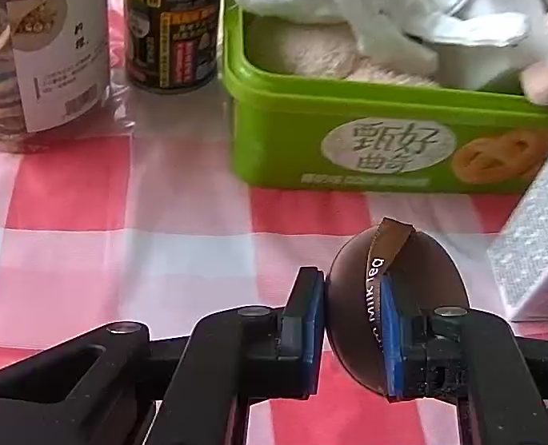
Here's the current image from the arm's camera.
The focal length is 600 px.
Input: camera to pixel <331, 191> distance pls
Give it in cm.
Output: 26.9 centimeters.
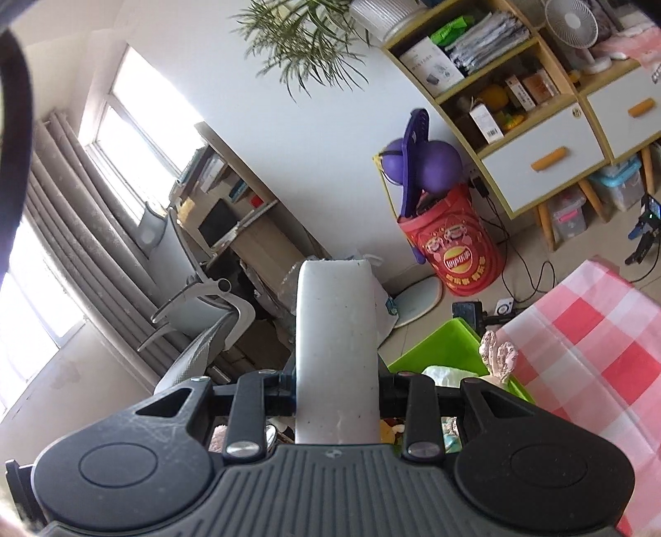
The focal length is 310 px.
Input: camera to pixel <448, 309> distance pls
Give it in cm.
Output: 103.8 centimeters.
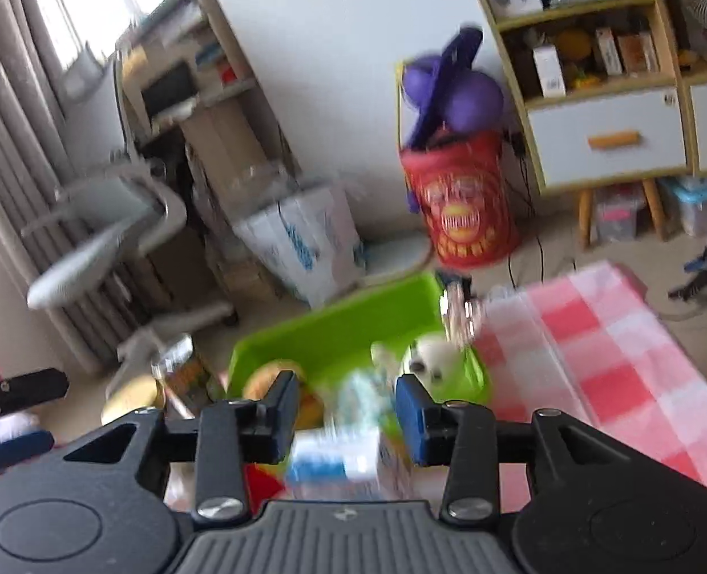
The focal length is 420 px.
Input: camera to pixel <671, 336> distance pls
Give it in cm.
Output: 31.7 centimeters.
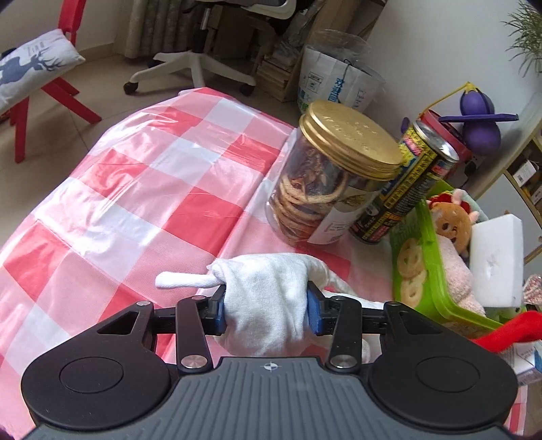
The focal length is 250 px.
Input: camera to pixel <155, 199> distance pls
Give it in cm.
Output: 20.2 centimeters.
